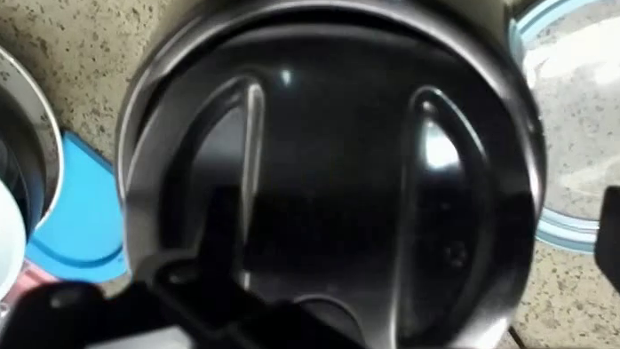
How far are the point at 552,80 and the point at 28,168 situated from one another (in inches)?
13.11

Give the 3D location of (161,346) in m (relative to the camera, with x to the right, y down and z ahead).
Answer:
(-0.026, 0.030, 0.114)

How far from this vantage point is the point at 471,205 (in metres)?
0.16

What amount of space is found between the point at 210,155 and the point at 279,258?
3.1cm

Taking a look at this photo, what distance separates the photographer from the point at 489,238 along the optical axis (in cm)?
16.4

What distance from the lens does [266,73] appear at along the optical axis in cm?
15.5

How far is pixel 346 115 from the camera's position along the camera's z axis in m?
0.15

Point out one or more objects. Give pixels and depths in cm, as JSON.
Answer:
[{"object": "dark lid", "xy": [323, 122], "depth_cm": 15.5}]

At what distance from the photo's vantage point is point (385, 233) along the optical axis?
0.522 ft

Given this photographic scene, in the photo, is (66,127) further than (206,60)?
Yes

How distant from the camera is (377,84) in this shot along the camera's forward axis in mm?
154

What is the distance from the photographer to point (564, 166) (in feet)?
1.41

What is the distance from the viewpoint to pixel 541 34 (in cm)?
39.0

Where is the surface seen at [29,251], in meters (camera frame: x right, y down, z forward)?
(-0.210, 0.058, 0.490)

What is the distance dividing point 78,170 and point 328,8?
349 millimetres

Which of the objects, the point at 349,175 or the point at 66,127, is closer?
the point at 349,175

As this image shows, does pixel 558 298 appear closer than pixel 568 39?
No

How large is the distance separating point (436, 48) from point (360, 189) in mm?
38
